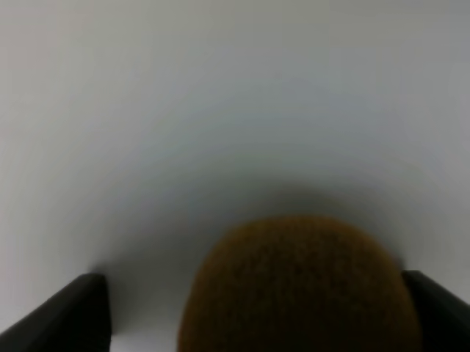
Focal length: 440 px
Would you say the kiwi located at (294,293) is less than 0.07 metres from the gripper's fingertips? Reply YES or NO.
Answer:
YES
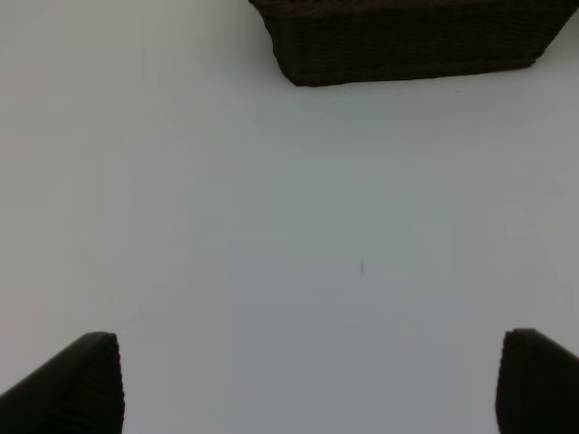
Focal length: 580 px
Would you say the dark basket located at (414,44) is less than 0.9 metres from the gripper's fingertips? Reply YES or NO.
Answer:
YES
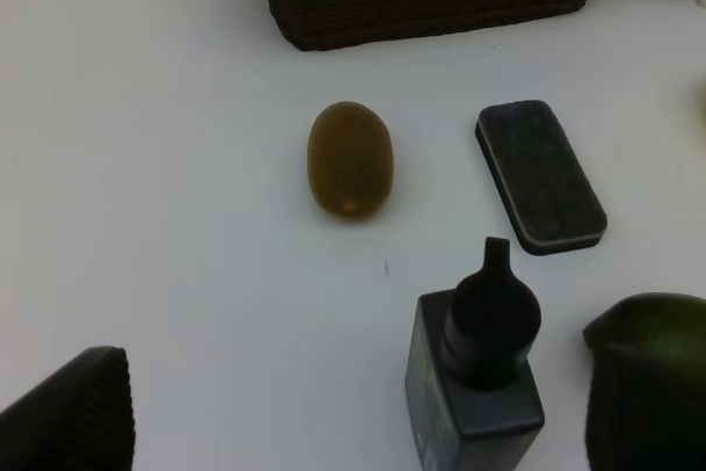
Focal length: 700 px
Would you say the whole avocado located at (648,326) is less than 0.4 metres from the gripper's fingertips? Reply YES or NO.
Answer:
YES
